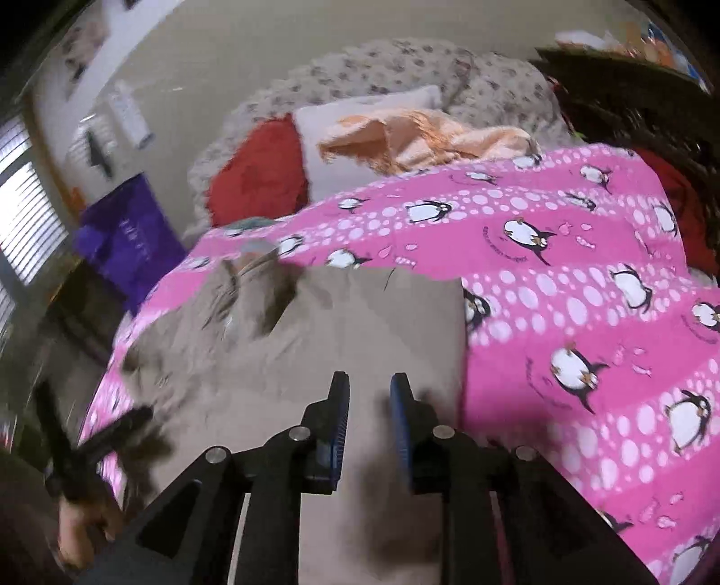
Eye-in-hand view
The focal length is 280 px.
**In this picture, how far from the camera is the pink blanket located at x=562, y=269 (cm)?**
20.0 cm.

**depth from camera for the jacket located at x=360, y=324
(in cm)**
20.8 cm.

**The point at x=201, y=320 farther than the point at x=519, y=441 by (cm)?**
12.6 cm.

